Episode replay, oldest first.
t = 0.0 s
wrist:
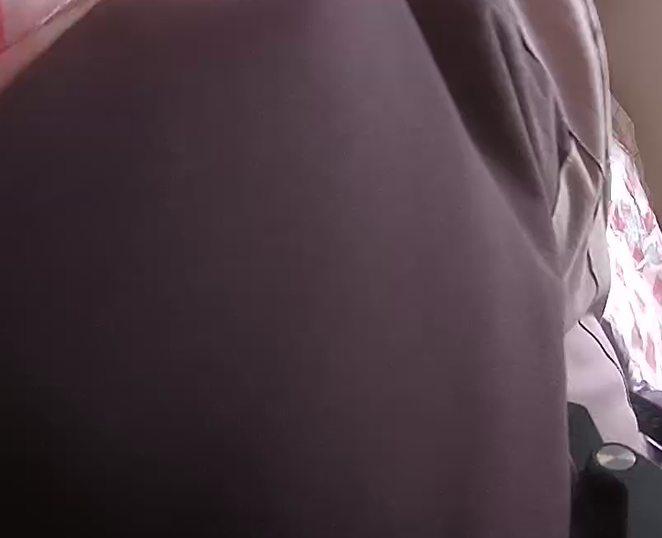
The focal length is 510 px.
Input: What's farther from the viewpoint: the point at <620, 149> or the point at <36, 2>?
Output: The point at <620, 149>
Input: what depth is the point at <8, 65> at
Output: Around 0.100 metres
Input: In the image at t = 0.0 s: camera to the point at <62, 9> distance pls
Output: Around 0.119 metres
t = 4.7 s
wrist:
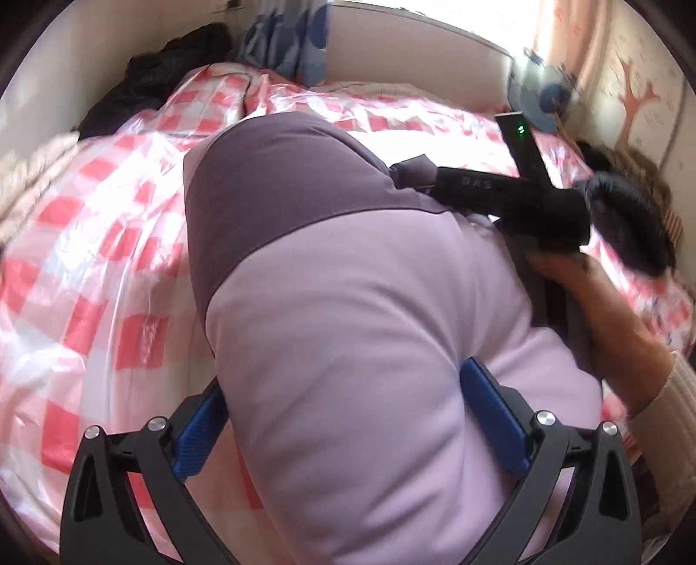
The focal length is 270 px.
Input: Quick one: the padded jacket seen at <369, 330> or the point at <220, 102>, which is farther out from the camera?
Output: The point at <220, 102>
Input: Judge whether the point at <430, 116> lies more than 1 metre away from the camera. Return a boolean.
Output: False
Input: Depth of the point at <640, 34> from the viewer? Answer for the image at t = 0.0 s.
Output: Around 0.959 metres
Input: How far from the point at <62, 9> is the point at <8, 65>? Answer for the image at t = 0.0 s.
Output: Around 0.031 metres
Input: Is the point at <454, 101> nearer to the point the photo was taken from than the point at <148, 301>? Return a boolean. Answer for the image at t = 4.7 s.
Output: False
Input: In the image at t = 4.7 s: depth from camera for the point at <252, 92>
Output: Around 0.566 metres
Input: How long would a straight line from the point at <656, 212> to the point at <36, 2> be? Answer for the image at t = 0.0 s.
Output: Around 1.533 metres
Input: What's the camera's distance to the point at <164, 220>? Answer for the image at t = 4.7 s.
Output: Around 0.279 metres
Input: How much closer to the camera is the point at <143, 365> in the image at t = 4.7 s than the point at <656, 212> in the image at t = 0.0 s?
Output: 1.085 metres
